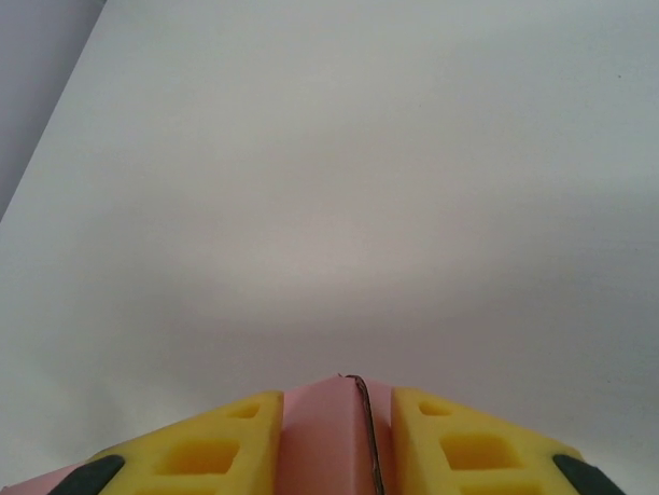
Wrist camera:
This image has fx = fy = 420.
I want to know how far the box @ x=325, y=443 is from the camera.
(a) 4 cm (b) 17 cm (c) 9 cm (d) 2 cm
(c) 9 cm
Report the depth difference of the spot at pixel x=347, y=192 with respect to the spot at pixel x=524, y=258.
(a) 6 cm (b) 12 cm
(a) 6 cm
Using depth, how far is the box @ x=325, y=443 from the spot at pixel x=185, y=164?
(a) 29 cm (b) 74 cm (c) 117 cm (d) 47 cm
(a) 29 cm
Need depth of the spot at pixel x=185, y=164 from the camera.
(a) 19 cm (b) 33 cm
(b) 33 cm
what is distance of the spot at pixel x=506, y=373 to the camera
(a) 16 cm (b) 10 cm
(a) 16 cm
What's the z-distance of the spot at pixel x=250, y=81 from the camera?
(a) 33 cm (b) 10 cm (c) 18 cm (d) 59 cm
(a) 33 cm
